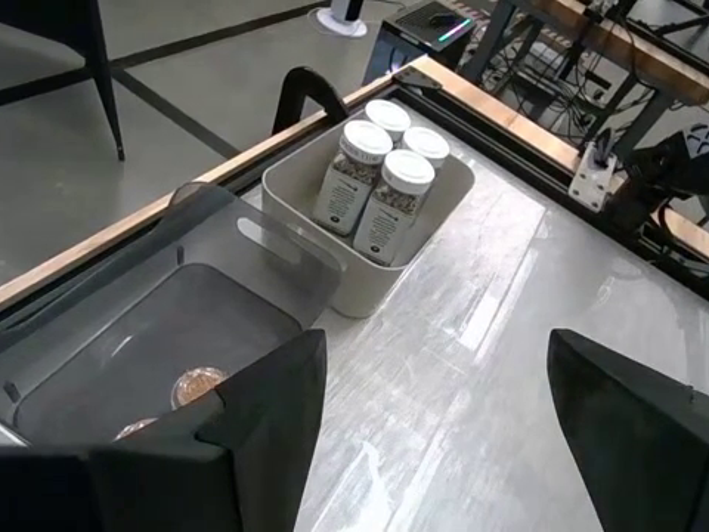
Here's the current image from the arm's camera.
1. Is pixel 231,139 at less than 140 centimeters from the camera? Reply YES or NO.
NO
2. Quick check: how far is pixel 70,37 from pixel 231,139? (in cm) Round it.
61
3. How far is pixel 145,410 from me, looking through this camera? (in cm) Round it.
33
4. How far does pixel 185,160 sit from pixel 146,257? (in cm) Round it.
142
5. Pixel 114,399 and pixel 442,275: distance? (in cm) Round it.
31
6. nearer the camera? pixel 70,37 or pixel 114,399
pixel 114,399
